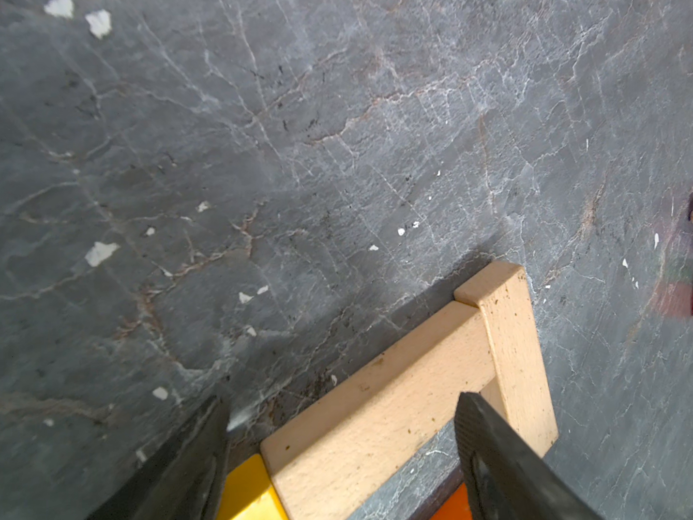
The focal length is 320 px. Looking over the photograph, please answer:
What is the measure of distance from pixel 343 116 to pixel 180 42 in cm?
5.0

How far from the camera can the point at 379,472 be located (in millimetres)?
111

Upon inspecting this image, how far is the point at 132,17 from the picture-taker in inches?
2.96

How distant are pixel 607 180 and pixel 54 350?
26.0 cm

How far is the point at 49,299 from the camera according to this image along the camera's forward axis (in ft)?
0.248

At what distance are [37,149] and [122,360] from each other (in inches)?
2.00

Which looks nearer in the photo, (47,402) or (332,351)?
(47,402)

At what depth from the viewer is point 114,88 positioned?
2.97 inches

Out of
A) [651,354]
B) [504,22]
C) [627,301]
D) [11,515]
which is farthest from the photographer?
[651,354]

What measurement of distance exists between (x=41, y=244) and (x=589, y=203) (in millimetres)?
238

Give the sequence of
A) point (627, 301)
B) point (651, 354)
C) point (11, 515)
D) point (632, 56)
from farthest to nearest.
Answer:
point (651, 354) > point (627, 301) > point (632, 56) > point (11, 515)

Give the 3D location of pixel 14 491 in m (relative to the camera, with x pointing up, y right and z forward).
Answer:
(-0.049, -0.076, 0.078)

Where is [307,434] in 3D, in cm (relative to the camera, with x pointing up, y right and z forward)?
(-4.8, -1.2, 10.1)

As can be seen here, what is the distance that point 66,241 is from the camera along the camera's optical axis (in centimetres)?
7.6

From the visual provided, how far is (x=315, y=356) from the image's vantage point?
111mm

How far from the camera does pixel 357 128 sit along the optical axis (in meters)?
0.108

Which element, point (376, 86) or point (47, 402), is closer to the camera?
point (47, 402)

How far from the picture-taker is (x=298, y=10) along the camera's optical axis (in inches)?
3.70

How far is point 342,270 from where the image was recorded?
0.112 meters

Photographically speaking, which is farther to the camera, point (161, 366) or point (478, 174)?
point (478, 174)

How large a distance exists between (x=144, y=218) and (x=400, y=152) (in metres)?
0.085

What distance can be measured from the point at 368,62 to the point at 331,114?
0.023 meters

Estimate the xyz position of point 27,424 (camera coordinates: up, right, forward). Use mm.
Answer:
(-35, -74, 77)
